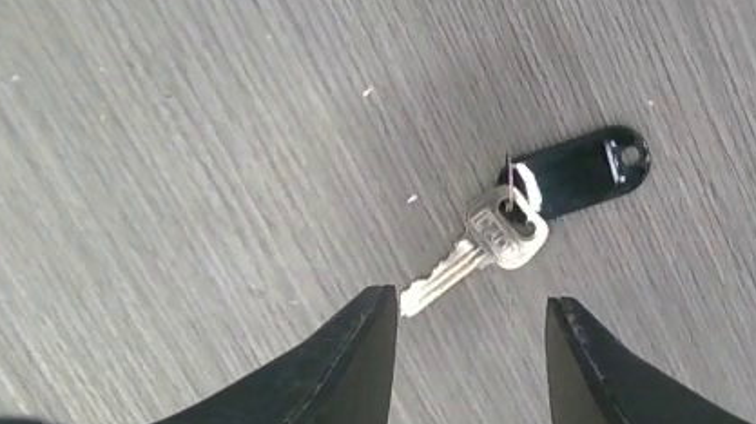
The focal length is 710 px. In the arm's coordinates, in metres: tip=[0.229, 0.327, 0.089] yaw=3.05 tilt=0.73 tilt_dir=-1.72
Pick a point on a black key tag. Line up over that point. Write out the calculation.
Black key tag: at (588, 171)
Spot straight below the gripper: (457, 250)
Error right in the image ≈ 0.040 m
Error up in the image ≈ 0.025 m
Image right, in the arm's axes = (cos(yaw), sin(yaw)) = (cos(3.05), sin(3.05)) = (-0.996, 0.091)
Image up, in the arm's axes = (-sin(yaw), cos(yaw)) = (-0.091, -0.996)
Move = error right × image right + error up × image up = 0.040 × (-0.996, 0.091) + 0.025 × (-0.091, -0.996) = (-0.042, -0.021) m
New position = tip + move = (0.229, 0.327) + (-0.042, -0.021) = (0.187, 0.306) m
Distance to move = √((-0.042)² + (-0.021)²) = 0.047 m
Already lined up (within 0.02 m)? 0.047 ≥ 0.02, so no
